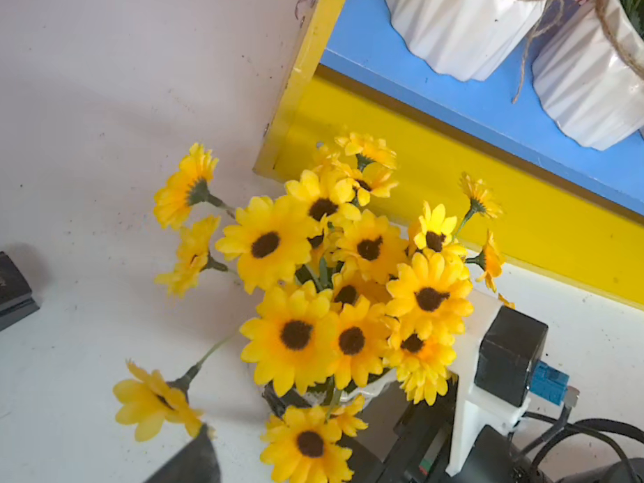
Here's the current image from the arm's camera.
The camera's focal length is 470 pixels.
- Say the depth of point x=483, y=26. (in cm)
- About 24.4 cm.
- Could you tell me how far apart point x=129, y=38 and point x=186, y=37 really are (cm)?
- About 4.0 cm.
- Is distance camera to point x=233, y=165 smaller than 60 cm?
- Yes.
